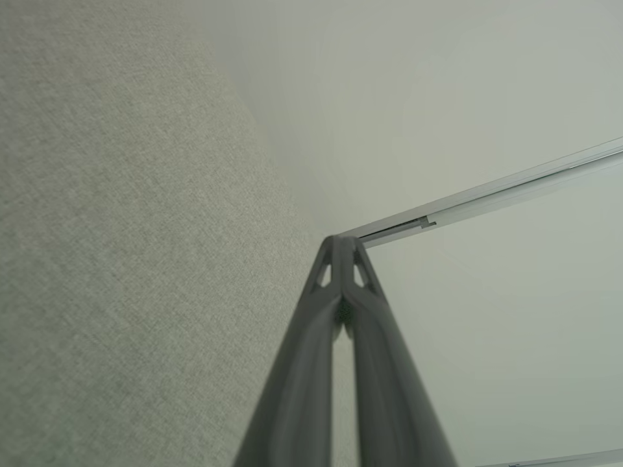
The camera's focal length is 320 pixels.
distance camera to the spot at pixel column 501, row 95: 19.1 inches
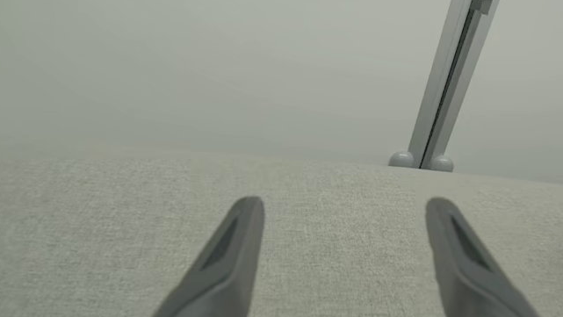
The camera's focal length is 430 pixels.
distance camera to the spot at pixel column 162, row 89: 25.3 inches
